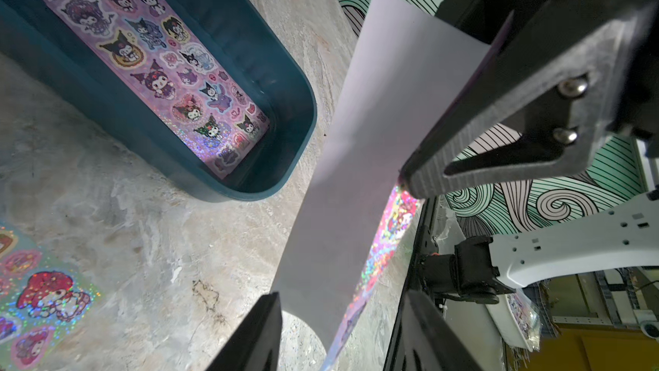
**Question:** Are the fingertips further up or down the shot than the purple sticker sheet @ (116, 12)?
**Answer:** Down

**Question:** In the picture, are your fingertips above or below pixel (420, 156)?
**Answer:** Below

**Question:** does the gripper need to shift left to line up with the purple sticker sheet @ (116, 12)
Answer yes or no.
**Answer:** Yes

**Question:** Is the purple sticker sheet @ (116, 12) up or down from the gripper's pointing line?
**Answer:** up

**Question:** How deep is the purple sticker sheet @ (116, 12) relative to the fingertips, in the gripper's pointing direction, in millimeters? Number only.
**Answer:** 185

